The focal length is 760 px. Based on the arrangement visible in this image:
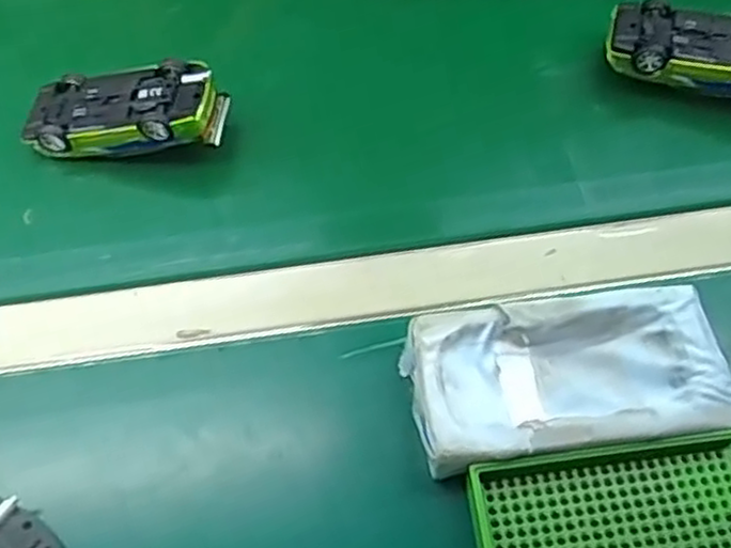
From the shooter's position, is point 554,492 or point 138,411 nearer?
point 554,492

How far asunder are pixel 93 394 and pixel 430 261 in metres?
0.208

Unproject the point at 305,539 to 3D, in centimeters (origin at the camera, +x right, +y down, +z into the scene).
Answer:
(-3.0, 13.4, 38.8)

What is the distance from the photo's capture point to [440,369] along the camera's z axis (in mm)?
400

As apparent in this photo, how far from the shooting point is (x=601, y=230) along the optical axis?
46.2cm

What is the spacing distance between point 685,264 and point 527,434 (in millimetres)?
168

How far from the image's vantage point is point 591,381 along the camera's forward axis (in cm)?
40.5

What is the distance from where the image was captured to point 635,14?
0.515 m

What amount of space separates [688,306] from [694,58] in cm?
18.5

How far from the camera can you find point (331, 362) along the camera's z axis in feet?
1.402

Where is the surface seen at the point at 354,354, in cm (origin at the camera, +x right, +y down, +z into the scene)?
(-0.6, 4.5, 42.9)

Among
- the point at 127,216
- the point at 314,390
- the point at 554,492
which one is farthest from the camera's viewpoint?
the point at 127,216

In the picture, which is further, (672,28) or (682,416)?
(672,28)

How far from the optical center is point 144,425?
0.421m

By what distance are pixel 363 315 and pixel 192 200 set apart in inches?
5.39

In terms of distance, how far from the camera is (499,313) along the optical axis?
408mm

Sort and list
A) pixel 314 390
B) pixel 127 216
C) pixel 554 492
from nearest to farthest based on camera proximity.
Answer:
pixel 554 492 < pixel 314 390 < pixel 127 216

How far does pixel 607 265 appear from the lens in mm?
462

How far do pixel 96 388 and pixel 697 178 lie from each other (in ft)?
1.402

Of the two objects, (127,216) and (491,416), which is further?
(127,216)

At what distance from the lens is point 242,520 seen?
0.395m

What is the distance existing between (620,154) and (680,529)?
270 mm

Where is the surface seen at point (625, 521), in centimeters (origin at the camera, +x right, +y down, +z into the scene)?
(12.8, 12.2, 37.6)
